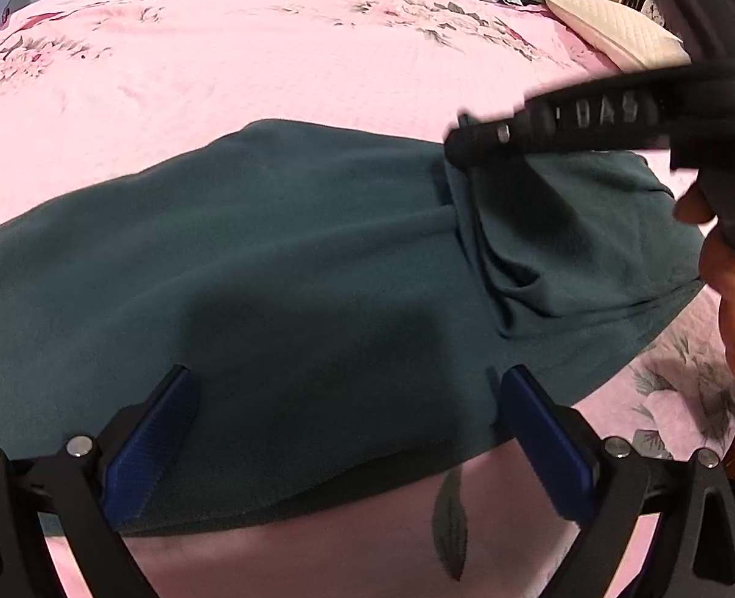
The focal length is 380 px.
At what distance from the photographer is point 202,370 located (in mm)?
114

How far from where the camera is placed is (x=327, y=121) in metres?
0.218

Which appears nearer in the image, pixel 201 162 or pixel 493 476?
pixel 493 476

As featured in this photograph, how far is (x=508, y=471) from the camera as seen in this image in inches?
4.43

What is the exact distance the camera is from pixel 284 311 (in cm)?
13.2

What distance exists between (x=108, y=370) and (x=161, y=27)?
37.6cm

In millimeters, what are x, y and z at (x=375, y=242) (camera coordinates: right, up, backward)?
(3, 24, -158)

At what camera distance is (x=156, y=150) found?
0.180 meters

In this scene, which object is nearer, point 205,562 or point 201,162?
point 205,562

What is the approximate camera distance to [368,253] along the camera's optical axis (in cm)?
15.3

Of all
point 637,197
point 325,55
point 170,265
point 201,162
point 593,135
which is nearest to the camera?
point 593,135

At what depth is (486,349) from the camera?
136mm

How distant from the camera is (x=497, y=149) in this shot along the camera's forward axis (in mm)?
140

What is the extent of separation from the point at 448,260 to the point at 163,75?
0.852 feet

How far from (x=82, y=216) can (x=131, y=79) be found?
0.171 meters

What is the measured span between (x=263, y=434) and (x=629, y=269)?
190mm

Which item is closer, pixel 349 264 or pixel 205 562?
pixel 205 562

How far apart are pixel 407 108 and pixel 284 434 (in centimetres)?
22.9

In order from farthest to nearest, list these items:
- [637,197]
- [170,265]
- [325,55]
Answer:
[325,55] → [637,197] → [170,265]

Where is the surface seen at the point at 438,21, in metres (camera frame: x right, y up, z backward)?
(0.102, 0.368, -0.398)

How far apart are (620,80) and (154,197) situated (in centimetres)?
18.1

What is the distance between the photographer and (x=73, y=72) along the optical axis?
0.217 meters

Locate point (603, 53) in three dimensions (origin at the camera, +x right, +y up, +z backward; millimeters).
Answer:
(543, 525, -581)
